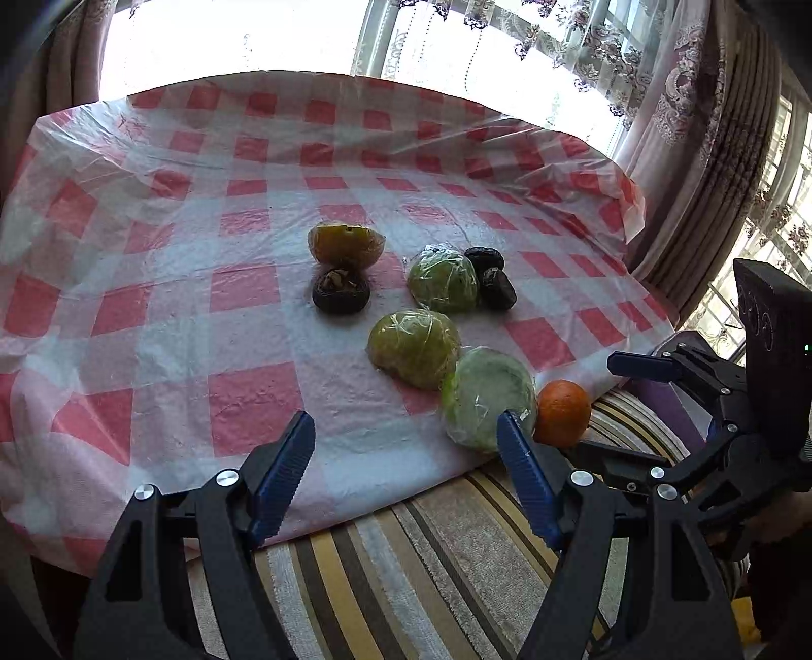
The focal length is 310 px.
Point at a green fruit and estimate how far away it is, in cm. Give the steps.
Pixel: (415, 344)
Opposite edges: (397, 375), (432, 312)
Apparent size = √((432 - 397)² + (375 - 312)²) = 72 px
True size ≈ 4.7 cm
Distance from the camera = focal length · true size / apparent size = 310 · 4.7 / 72 = 20.2 cm
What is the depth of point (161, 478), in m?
0.11
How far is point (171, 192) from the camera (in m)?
0.28
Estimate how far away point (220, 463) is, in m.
0.13
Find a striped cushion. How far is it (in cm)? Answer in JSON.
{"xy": [446, 571], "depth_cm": 10.5}
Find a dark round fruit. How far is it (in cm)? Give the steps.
Pixel: (339, 292)
Opposite edges: (312, 290), (369, 290)
Apparent size = 369 - 312 = 57 px
True size ≈ 4.1 cm
Distance from the camera = focal length · true size / apparent size = 310 · 4.1 / 57 = 22.3 cm
